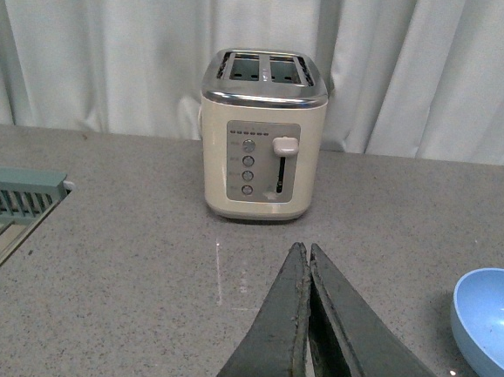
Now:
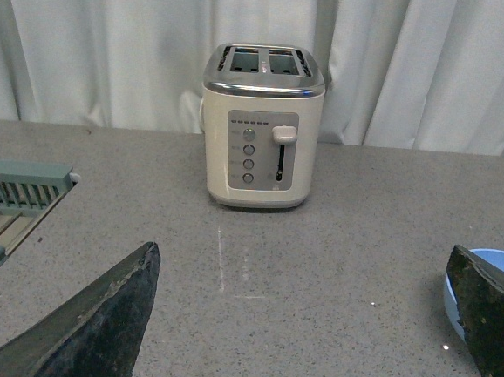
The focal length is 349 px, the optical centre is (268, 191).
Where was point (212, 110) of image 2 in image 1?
[210, 120]
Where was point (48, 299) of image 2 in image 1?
[36, 318]
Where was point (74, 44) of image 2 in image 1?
[70, 48]
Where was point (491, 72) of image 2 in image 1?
[497, 81]
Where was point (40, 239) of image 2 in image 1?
[30, 252]
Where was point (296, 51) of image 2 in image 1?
[297, 58]
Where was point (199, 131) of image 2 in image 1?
[197, 138]
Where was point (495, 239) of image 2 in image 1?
[502, 255]
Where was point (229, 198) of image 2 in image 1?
[228, 210]
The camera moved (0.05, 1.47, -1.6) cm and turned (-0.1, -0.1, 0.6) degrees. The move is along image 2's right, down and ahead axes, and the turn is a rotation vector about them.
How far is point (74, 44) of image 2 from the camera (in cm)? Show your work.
Same point in image 1: (70, 48)
Lens distortion: small
Without the rotation = (70, 48) rotated by (0.1, 0.1, -0.6) degrees = (69, 50)
Shift in y = 50 - 44 = 6 px, too small to triangulate
Depth ~ 63.2 cm
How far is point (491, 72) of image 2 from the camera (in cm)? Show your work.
Same point in image 1: (497, 81)
Lens distortion: small
Without the rotation = (497, 81) rotated by (0.1, 0.1, -0.6) degrees = (497, 78)
Shift in x = 497 - 491 = 6 px, too small to triangulate
Depth ~ 61.9 cm
